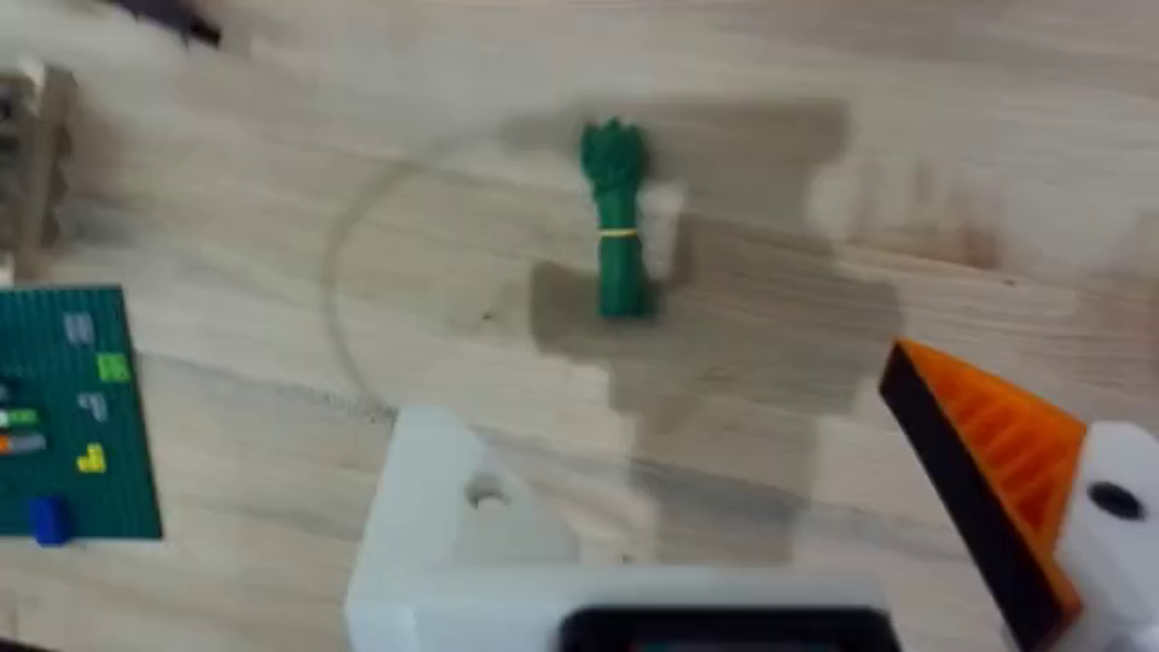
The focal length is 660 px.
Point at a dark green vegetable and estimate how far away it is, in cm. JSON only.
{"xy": [616, 218], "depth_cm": 32.7}
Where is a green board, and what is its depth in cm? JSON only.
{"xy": [73, 435], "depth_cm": 40.8}
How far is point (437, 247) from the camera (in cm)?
36.2
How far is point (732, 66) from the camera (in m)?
0.330
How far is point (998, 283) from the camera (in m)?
0.332
